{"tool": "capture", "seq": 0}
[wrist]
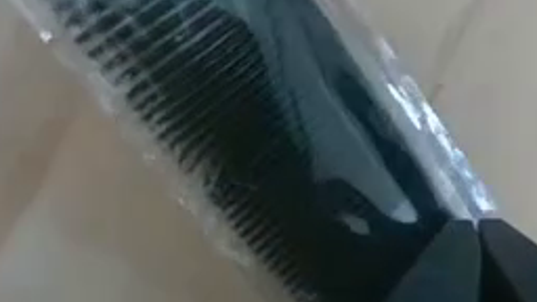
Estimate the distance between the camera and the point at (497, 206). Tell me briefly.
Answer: The depth of the point at (497, 206) is 11.3 centimeters.
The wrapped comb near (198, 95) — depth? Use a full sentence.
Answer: From the viewpoint of this photo, the wrapped comb near (198, 95) is 10.0 centimeters away.
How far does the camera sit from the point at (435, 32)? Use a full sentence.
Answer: The z-distance from the camera to the point at (435, 32) is 10.9 centimeters.
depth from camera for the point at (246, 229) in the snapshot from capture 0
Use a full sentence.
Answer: In camera coordinates, the point at (246, 229) in the snapshot from capture 0 has a depth of 10.3 centimeters.
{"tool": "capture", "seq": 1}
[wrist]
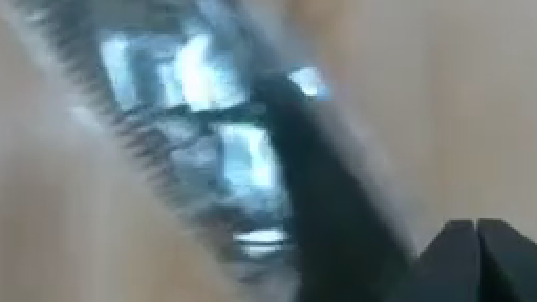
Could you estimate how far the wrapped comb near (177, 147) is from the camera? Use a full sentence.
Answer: From where the picture was taken, the wrapped comb near (177, 147) is about 12.9 centimeters away.
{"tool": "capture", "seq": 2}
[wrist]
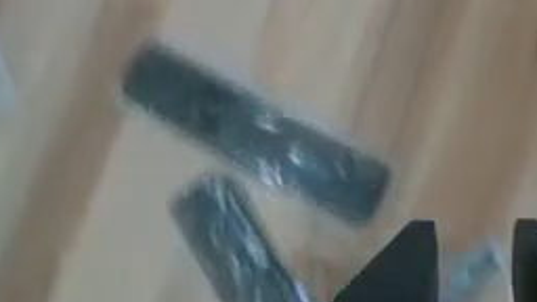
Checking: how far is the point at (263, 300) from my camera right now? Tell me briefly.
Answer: The camera depth at the point at (263, 300) is 29.9 centimeters.
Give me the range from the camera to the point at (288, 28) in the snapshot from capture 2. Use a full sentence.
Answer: Measured from the camera, the point at (288, 28) in the snapshot from capture 2 is 31.2 centimeters away.
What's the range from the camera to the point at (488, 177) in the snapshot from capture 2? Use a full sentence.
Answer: The range from the camera to the point at (488, 177) in the snapshot from capture 2 is 28.3 centimeters.
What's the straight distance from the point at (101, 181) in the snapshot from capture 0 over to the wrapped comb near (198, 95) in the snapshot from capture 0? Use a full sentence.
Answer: The point at (101, 181) in the snapshot from capture 0 and the wrapped comb near (198, 95) in the snapshot from capture 0 sit about 1.7 centimeters from each other.
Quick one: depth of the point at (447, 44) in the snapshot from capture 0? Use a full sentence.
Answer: From where the picture was taken, the point at (447, 44) in the snapshot from capture 0 is about 11.0 centimeters away.
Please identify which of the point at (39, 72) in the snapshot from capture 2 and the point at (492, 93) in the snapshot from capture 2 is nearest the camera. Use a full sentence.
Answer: Between the point at (39, 72) in the snapshot from capture 2 and the point at (492, 93) in the snapshot from capture 2, the one closer to the camera is the point at (492, 93) in the snapshot from capture 2.
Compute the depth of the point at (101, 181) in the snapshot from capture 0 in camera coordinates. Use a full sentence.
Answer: The point at (101, 181) in the snapshot from capture 0 has a depth from the camera of 9.9 centimeters.
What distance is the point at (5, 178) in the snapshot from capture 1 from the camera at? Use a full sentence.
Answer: Along the camera's viewing axis, the point at (5, 178) in the snapshot from capture 1 is 13.0 centimeters out.
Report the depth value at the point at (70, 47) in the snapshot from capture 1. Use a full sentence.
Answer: Seen from the camera, the point at (70, 47) in the snapshot from capture 1 lies at a depth of 12.9 centimeters.
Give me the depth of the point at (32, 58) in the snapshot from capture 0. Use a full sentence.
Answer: The estimated depth of the point at (32, 58) in the snapshot from capture 0 from the camera is 9.6 centimeters.
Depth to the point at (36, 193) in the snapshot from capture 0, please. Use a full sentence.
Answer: The estimated depth of the point at (36, 193) in the snapshot from capture 0 from the camera is 9.7 centimeters.
